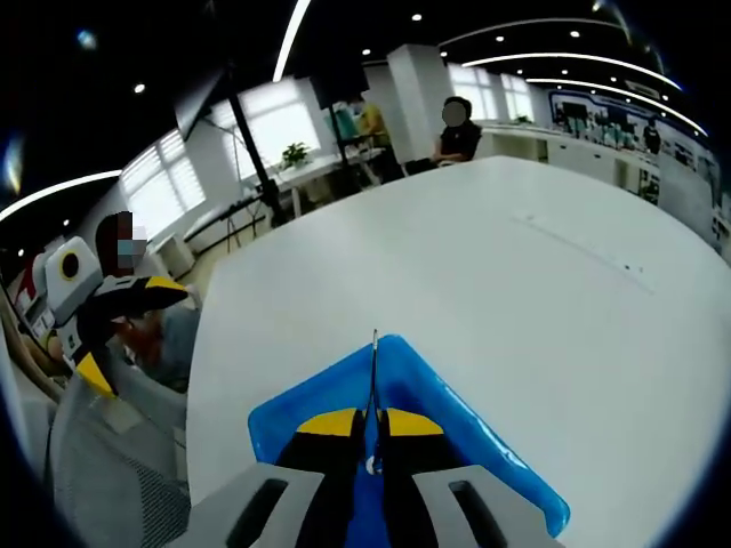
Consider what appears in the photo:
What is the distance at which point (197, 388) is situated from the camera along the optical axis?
0.764 ft

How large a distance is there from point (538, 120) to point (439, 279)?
6900 mm

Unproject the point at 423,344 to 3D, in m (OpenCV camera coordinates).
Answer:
(0.051, 0.048, 0.218)

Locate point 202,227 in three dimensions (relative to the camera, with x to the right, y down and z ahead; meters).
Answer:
(-0.508, -0.200, 0.595)

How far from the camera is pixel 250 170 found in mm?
3221

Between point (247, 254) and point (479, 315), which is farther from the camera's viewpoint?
point (247, 254)

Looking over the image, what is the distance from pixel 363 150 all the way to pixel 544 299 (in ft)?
7.238

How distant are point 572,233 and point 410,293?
30.8 centimetres

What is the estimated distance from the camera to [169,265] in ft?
9.215

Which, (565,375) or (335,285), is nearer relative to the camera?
(565,375)

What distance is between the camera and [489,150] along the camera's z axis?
2.213 metres

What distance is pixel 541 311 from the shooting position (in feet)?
0.664

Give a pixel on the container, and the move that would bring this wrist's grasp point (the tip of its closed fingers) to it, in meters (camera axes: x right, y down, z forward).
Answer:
(491, 461), offset (0.060, 0.027, -0.034)

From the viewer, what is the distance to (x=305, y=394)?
0.488 feet

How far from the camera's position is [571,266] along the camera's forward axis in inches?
9.21

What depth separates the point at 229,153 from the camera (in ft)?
9.603

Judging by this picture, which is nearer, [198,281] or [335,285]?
[335,285]

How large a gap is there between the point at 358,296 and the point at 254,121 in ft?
13.715

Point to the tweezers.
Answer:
(374, 365)
